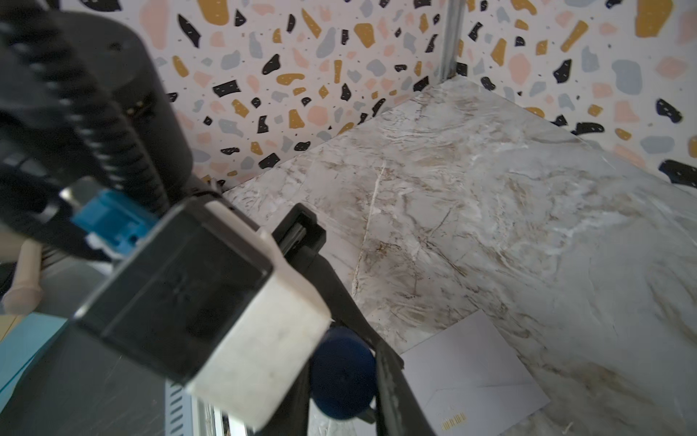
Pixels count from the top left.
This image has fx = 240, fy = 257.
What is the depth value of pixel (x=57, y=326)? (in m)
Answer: About 0.448 metres.
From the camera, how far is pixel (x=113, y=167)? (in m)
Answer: About 0.063 metres.
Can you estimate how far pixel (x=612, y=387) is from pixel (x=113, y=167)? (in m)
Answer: About 0.468 metres.
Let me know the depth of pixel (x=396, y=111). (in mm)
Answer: About 652 millimetres.
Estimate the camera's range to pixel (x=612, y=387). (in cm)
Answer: About 27.8 centimetres.
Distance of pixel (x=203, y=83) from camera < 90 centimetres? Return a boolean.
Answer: True
